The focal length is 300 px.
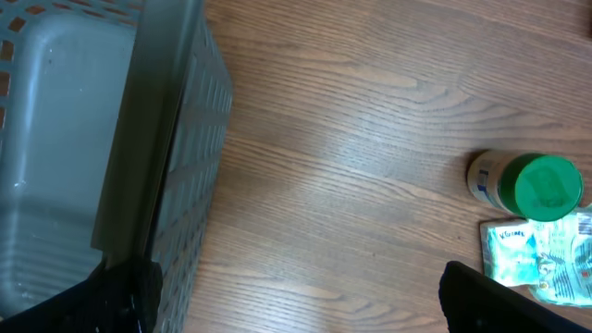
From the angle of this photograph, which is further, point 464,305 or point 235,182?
point 235,182

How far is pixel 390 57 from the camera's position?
35.8 cm

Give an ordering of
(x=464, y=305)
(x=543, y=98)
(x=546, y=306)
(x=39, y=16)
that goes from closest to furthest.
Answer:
(x=464, y=305) → (x=39, y=16) → (x=543, y=98) → (x=546, y=306)

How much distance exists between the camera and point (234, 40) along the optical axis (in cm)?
35.7

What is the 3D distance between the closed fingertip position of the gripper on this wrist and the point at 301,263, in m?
0.30

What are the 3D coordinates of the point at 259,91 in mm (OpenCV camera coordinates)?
(-46, -92, 363)

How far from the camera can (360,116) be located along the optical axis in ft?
1.20

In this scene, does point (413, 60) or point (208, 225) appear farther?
point (208, 225)

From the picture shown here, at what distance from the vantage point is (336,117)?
1.200ft

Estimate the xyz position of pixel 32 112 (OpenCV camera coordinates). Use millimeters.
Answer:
(-313, -65, 351)

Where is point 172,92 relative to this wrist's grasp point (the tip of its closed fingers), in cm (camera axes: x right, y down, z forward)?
(-4.0, -5.9, 0.4)

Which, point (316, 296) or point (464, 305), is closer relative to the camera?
point (464, 305)

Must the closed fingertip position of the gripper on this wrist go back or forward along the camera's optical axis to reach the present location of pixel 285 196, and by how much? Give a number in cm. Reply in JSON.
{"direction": "forward", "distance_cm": 28.2}

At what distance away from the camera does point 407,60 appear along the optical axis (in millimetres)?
358

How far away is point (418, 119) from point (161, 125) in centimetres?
33.2

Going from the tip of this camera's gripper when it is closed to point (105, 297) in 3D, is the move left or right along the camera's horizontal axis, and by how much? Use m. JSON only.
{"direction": "left", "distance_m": 0.046}

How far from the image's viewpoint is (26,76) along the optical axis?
34.4cm

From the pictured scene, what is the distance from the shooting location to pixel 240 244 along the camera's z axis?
385 mm

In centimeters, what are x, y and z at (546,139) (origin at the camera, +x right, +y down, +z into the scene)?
(30.7, -3.5, 36.6)

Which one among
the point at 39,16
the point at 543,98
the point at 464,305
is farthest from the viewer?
the point at 543,98

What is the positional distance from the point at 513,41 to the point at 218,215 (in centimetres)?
41.6

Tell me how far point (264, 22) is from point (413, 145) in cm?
23.3

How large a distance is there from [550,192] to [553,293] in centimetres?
14.9

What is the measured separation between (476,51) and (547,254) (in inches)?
10.07

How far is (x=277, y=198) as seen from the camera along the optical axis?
0.38m

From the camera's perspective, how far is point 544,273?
0.35 meters

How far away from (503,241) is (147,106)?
402 millimetres
